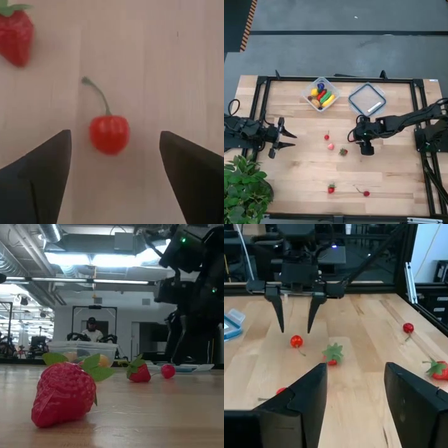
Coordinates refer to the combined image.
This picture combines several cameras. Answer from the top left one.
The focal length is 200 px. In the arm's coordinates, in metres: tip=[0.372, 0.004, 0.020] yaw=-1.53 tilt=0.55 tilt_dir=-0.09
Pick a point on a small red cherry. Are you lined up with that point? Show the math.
Small red cherry: at (109, 133)
Spot straight below the gripper: (112, 145)
Gap right in the image ~ -0.002 m
Gap up in the image ~ 0.007 m
Image right, in the arm's axes = (cos(yaw), sin(yaw)) = (cos(-1.53), sin(-1.53)) = (0.041, -0.999)
Image up, in the arm's axes = (-sin(yaw), cos(yaw)) = (0.999, 0.041)
Move = gap right * image right + gap up * image up = -0.002 * (0.041, -0.999) + 0.007 * (0.999, 0.041) = (0.007, 0.002) m
Goal = tip + move = (0.372, 0.004) + (0.007, 0.002) = (0.379, 0.006) m
Distance to move = sqrt(0.007**2 + 0.002**2) = 0.007 m
Lined up (within 0.02 m)? 0.007 < 0.02, so yes
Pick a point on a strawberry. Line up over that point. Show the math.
Strawberry: at (8, 34)
Spot straight below the gripper: (112, 145)
Gap right in the image ~ -0.061 m
Gap up in the image ~ 0.064 m
Image right, in the arm's axes = (cos(yaw), sin(yaw)) = (cos(-1.53), sin(-1.53)) = (0.041, -0.999)
Image up, in the arm's axes = (-sin(yaw), cos(yaw)) = (0.999, 0.041)
Move = gap right * image right + gap up * image up = -0.061 * (0.041, -0.999) + 0.064 * (0.999, 0.041) = (0.061, 0.064) m
Goal = tip + move = (0.372, 0.004) + (0.061, 0.064) = (0.433, 0.068) m
Distance to move = sqrt(0.061**2 + 0.064**2) = 0.088 m
Lined up before moving (within 0.02 m)? 0.088 >= 0.02, so no
